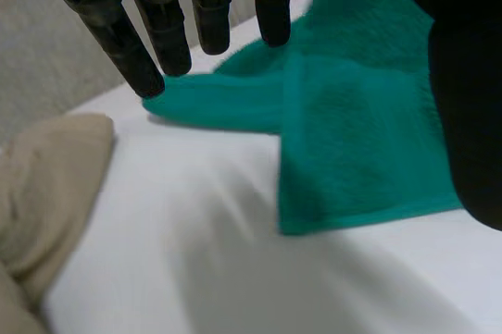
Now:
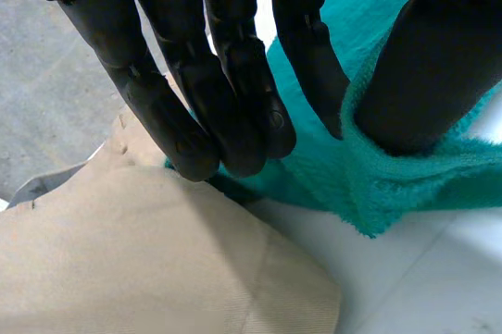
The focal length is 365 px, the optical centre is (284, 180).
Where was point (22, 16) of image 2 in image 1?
out of view
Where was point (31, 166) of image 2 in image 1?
out of view
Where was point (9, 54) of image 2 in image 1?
out of view
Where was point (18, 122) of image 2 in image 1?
out of view
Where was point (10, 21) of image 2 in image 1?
out of view
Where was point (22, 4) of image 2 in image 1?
out of view
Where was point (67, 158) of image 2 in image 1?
out of view
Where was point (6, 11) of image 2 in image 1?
out of view
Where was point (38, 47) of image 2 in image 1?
out of view
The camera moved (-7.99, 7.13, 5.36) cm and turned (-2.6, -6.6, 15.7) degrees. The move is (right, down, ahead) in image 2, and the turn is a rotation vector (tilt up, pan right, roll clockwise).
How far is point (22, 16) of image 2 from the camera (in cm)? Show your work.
Match in image 1: out of view, so can't triangulate
Estimated depth ≈ 47.4 cm
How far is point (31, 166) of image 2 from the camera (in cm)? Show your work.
Match in image 1: out of view, so can't triangulate
Estimated depth ≈ 53.9 cm
